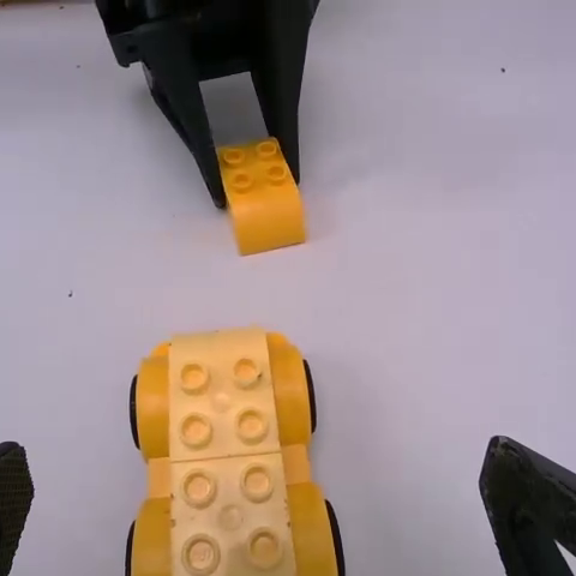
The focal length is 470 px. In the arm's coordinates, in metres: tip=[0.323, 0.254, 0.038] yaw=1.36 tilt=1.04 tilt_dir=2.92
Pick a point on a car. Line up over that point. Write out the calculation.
Car: at (226, 450)
Spot straight below the gripper: (252, 499)
Offset right in the image: about -0.007 m
Offset up in the image: about 0.014 m
Image right, in the arm's axes = (cos(yaw), sin(yaw)) = (cos(1.36), sin(1.36)) = (0.209, 0.978)
Image up, in the arm's axes = (-sin(yaw), cos(yaw)) = (-0.978, 0.209)
Move = offset right * image right + offset up * image up = -0.007 * (0.209, 0.978) + 0.014 * (-0.978, 0.209) = (-0.015, -0.004) m
New position = tip + move = (0.323, 0.254) + (-0.015, -0.004) = (0.308, 0.250) m
Length of the move = sqrt((-0.015)^2 + (-0.004)^2) = 0.016 m
Lined up already (within 0.02 m)? 0.016 < 0.02, so yes
